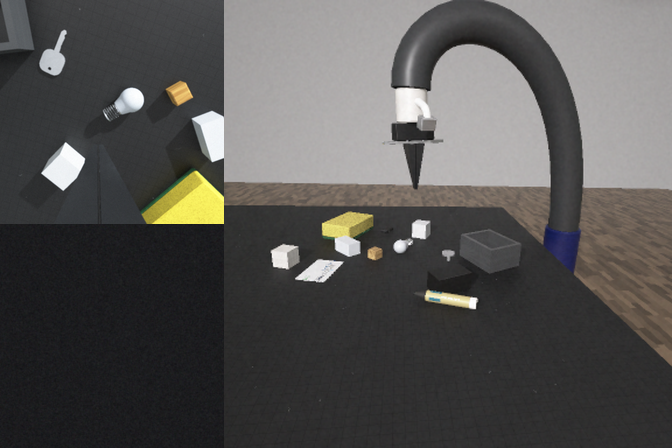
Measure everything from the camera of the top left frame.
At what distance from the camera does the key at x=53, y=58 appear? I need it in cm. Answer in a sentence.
The distance from the camera to the key at x=53, y=58 comes out to 24.3 centimetres.
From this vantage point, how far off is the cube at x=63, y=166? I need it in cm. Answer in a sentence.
The cube at x=63, y=166 lies at roughly 24.5 centimetres from the camera.
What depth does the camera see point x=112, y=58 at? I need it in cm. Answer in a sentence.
The distance between the lens and point x=112, y=58 is 24.9 centimetres.
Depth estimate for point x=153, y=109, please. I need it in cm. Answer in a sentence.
In this image, the depth of point x=153, y=109 is roughly 26.7 centimetres.
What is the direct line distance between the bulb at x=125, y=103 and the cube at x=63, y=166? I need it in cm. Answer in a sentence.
The estimated distance from the cube at x=63, y=166 to the bulb at x=125, y=103 is 10.3 centimetres.
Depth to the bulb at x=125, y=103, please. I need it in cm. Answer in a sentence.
Along the camera's viewing axis, the bulb at x=125, y=103 is 23.7 centimetres out.
